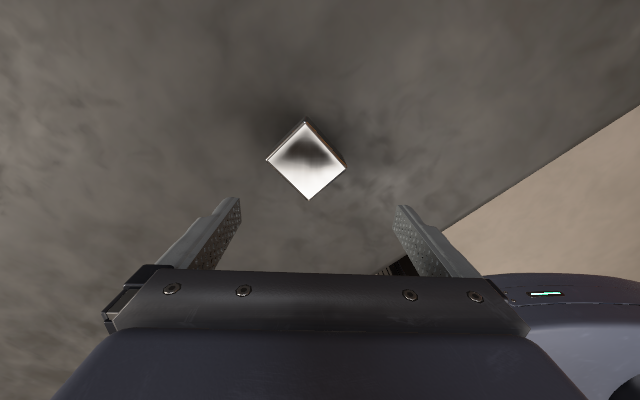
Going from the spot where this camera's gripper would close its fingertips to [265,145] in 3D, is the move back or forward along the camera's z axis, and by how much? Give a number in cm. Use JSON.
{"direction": "forward", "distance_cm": 4.7}

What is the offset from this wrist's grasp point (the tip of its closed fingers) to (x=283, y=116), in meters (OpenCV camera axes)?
(-0.031, -0.084, 0.036)

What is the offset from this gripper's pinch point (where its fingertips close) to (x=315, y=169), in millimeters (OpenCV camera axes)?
(-3, -34, 18)

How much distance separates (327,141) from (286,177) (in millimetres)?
45

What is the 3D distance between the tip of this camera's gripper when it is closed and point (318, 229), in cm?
9.0

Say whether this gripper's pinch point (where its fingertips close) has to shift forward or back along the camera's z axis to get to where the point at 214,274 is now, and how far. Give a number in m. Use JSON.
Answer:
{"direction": "back", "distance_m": 0.091}

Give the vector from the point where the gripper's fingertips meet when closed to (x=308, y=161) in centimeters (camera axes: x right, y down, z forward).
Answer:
(-0.8, -4.0, 1.5)

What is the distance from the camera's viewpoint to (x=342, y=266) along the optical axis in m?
0.274

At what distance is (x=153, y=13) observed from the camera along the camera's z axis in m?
0.167

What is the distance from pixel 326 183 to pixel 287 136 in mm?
49

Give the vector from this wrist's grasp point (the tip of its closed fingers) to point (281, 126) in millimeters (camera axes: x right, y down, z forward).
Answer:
(-34, -76, 40)

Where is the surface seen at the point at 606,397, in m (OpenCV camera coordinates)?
(0.376, 0.259, 0.295)

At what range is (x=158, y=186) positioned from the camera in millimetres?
225

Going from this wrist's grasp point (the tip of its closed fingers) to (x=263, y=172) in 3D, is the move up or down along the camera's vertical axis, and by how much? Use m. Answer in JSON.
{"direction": "up", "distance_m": 0.037}

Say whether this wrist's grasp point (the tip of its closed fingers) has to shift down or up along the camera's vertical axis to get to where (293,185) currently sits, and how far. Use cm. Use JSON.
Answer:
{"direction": "up", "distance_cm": 2.2}

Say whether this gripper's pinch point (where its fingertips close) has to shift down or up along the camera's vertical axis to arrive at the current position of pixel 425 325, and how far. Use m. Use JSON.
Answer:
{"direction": "down", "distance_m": 0.024}

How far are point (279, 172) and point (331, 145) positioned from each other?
0.164 ft

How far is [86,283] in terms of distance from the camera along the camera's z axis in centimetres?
27.5

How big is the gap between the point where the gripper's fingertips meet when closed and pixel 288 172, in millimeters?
44

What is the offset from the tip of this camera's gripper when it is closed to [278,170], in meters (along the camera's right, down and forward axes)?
(-0.033, -0.033, 0.018)
